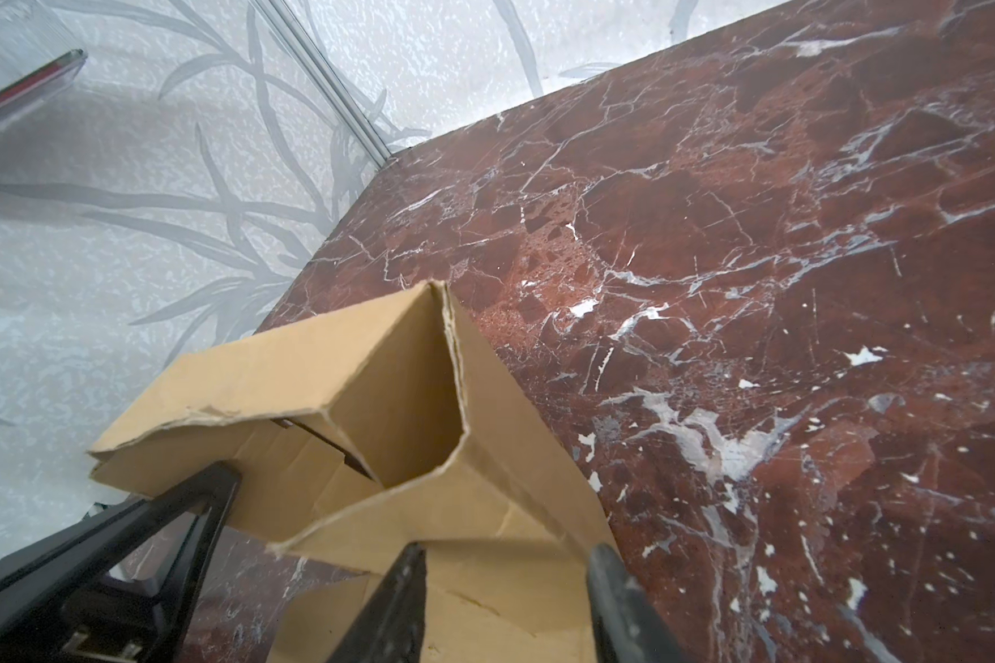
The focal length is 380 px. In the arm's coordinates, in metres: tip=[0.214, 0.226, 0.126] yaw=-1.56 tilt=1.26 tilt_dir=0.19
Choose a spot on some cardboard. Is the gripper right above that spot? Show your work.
Cardboard: pixel (385, 380)
Spot straight below the gripper: (629, 630)
Error right in the picture ≈ -0.012 m
Error up in the picture ≈ 0.033 m
Picture right, in the arm's axes = (cos(yaw), sin(yaw)) = (cos(-1.56), sin(-1.56)) = (0.011, -1.000)
Picture up, in the arm's axes = (-sin(yaw), cos(yaw)) = (1.000, 0.011)
Move = error right × picture right + error up × picture up = -0.012 × (0.011, -1.000) + 0.033 × (1.000, 0.011) = (0.033, 0.012) m
New position = tip + move = (0.214, 0.226) + (0.033, 0.012) = (0.247, 0.238) m
Distance to move = √(0.033² + 0.012²) = 0.035 m
Lined up (within 0.02 m)? 0.035 ≥ 0.02, so no
